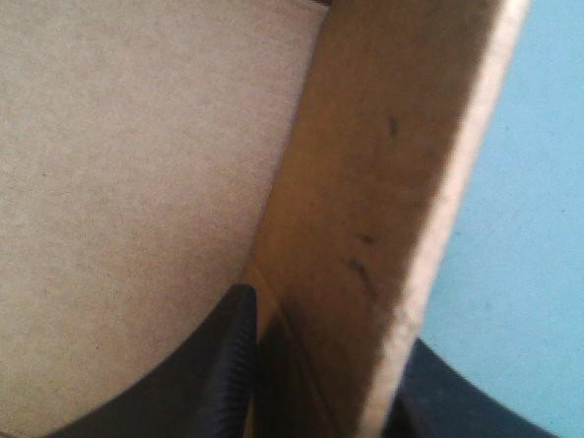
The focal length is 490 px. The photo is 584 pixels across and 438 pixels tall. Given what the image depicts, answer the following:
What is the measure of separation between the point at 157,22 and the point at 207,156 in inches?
1.76

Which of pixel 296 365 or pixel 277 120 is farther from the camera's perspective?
pixel 277 120

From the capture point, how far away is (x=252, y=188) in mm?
158

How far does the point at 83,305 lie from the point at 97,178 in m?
0.04

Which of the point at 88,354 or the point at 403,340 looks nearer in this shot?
the point at 403,340

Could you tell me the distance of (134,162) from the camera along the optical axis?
15.7cm

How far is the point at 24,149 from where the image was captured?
157 millimetres

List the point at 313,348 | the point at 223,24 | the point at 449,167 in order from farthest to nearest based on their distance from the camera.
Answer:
the point at 223,24, the point at 313,348, the point at 449,167

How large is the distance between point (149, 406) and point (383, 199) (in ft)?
0.16

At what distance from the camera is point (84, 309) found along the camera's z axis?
0.539 ft

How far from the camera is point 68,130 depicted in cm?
15.6

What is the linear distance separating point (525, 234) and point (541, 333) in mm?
35

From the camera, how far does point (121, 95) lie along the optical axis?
0.506 feet

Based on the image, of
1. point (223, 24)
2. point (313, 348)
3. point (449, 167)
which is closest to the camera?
point (449, 167)

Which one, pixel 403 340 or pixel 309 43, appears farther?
pixel 309 43

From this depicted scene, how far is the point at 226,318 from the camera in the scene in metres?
0.10

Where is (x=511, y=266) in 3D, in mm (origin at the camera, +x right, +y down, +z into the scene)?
(75, 16, 167)

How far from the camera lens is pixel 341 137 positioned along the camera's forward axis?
0.358ft

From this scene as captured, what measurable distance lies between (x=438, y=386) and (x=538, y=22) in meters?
0.13

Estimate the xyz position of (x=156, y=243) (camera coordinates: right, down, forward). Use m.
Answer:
(-0.045, 0.008, 0.161)

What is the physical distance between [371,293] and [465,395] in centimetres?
2.0

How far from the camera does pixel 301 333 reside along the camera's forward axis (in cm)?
10.3

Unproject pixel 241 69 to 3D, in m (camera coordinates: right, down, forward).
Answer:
(-0.016, -0.048, 0.152)
